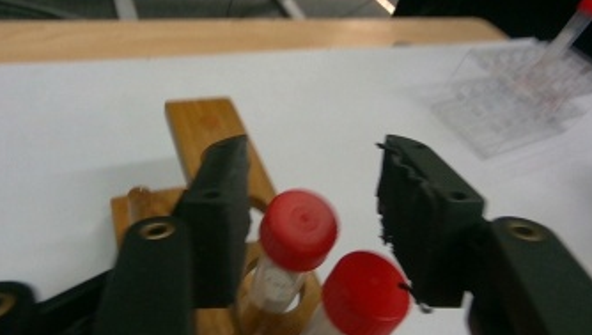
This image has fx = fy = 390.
**Give me the direct distance from the spot at [45, 213] to the red-capped tube located at [291, 249]. (in metres)**
0.195 m

**Depth estimate for the red-capped tube located at [291, 249], please. (in metres)**
0.095 m

**Can you estimate how far the spot at [29, 0] is from the spot at [573, 190], in metres?**
1.730 m

**Where along the depth axis is the spot at [211, 23], counting from the camera, in metres?**
0.447 m

**i need the depth for the spot at [474, 91]
(in metres)**
0.413 m

**i need the depth for the spot at [45, 213]
(in metres)**
0.222 m

**Check: the spot at [29, 0] nearer than 0.8 m to camera?**
no

**How far would I have to move to get from the spot at [211, 23] to the spot at [222, 126] in a straight line, in metres?**
0.306 m

